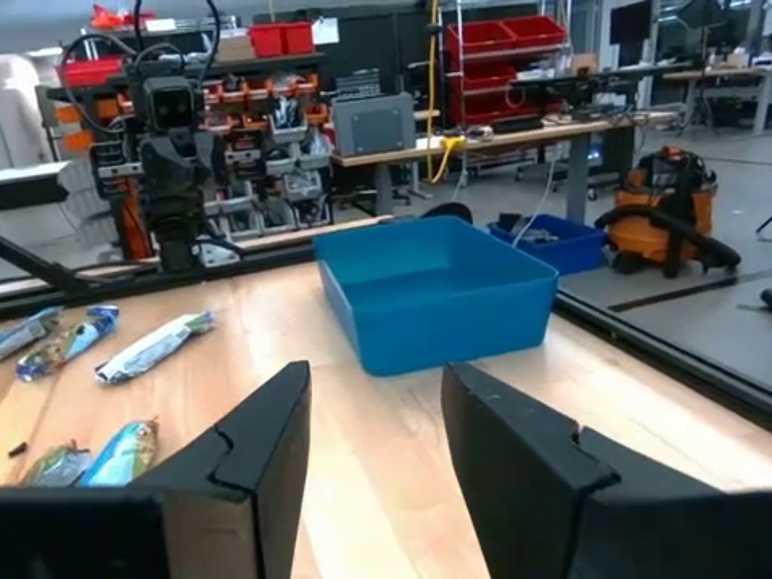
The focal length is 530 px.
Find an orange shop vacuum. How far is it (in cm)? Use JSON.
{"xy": [655, 224], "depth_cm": 239.7}
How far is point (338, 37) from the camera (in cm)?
348.9
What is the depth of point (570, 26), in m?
3.84
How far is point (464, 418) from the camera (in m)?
0.09
